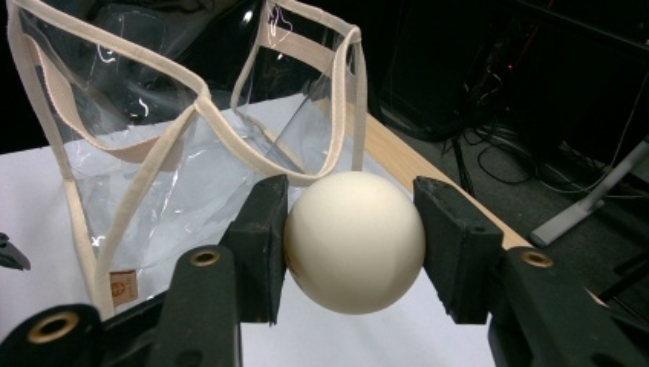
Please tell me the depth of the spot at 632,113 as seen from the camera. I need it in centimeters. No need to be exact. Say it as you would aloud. One hundred twenty-seven centimetres
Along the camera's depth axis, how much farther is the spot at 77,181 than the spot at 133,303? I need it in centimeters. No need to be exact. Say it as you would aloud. Eight centimetres
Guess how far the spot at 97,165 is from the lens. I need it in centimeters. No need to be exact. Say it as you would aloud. Thirty-nine centimetres
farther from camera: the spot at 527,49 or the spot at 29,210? The spot at 527,49
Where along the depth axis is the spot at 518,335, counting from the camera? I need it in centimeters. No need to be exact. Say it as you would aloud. Six centimetres
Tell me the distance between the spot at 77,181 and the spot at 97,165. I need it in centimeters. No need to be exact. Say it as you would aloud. Three centimetres
